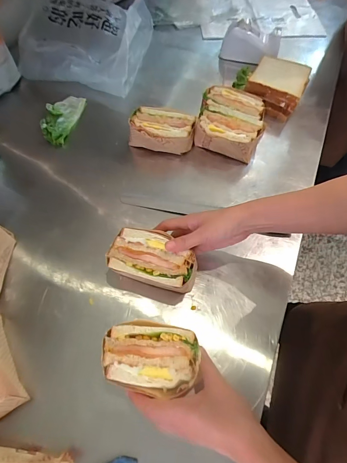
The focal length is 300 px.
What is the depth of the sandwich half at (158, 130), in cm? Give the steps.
Opposite edges: (129, 130), (193, 130)
Real size ≈ 13.0 cm
Size in the image = 193 − 129 = 64 px
Depth = focal length × real size / size in the image = 300 × 13.0 / 64 = 60.9 cm
